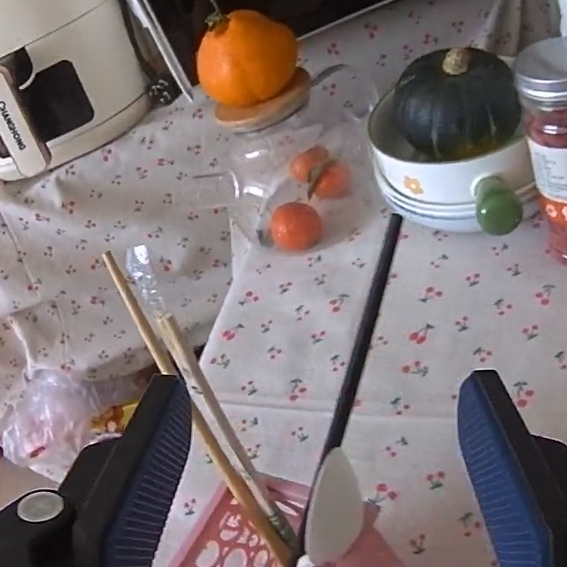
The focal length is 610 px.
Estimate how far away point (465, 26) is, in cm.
65.2
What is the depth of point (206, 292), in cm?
71.8
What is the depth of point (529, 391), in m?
0.346
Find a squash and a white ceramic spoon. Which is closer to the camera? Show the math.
Squash: pixel (247, 51), depth ≈ 44.5 cm
White ceramic spoon: pixel (335, 520), depth ≈ 19.3 cm
Compare the depths: 19.3 < 44.5
Answer: white ceramic spoon
